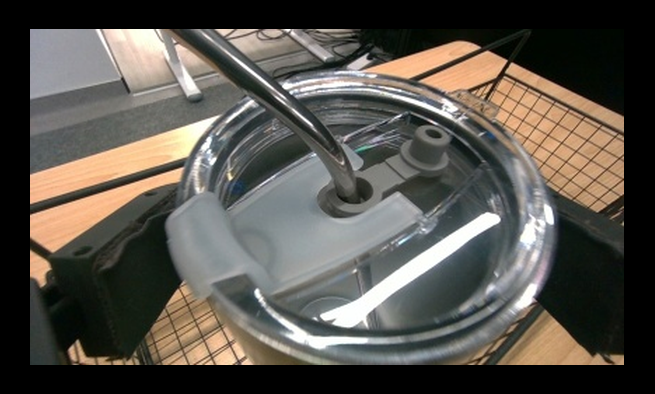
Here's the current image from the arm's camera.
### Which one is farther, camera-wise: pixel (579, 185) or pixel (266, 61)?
Pixel (266, 61)

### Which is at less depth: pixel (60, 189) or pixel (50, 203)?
Pixel (50, 203)

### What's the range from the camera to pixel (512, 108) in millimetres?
Approx. 391 millimetres

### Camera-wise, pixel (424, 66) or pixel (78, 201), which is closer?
Pixel (78, 201)

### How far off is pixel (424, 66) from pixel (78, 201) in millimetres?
Approx. 455 millimetres

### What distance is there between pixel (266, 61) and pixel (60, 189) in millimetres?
Approx. 1597 millimetres

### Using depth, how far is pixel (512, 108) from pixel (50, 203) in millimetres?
Approx. 457 millimetres

